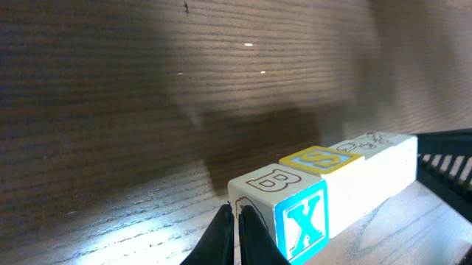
Tool tip up/down in camera frame to the block at (285, 194): up
the block at (285, 194) L/R: right
